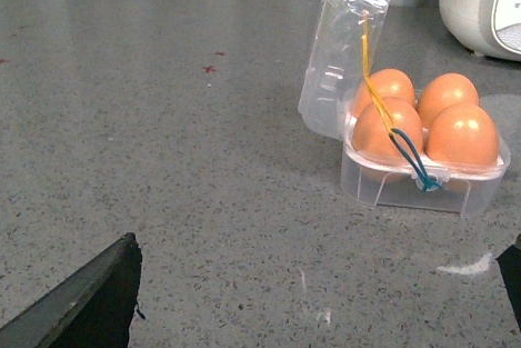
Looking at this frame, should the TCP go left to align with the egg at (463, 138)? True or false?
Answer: False
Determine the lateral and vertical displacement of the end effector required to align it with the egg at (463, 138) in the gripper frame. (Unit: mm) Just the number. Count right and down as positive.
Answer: 93, 46
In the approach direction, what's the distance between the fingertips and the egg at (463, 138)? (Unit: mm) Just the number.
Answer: 142
